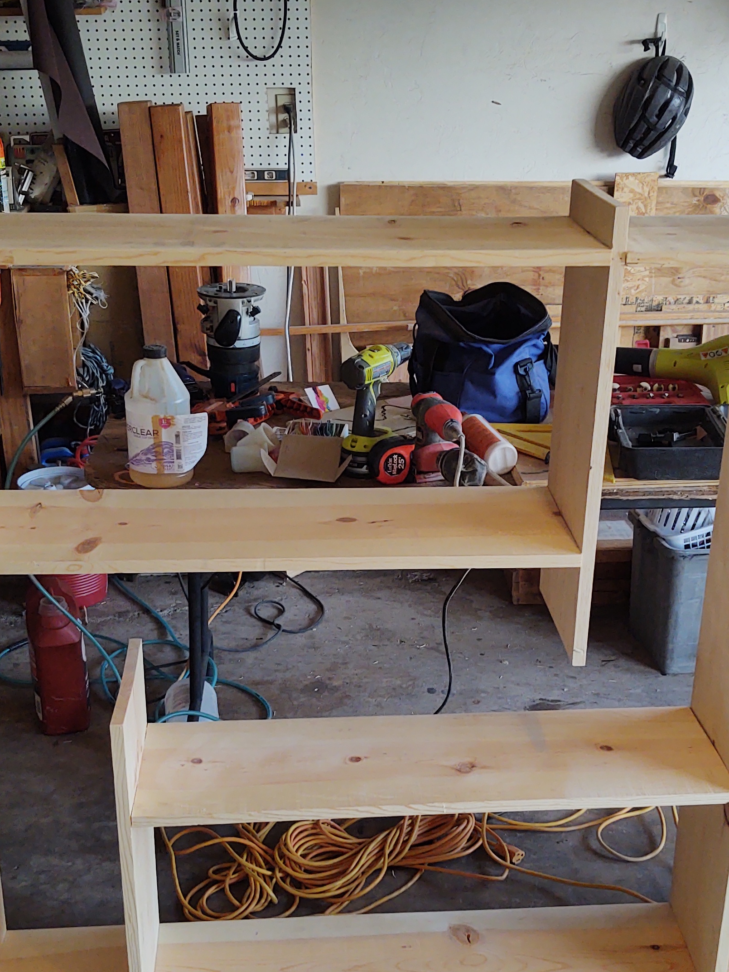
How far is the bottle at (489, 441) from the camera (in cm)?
274.8
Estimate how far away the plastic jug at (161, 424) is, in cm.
265.3
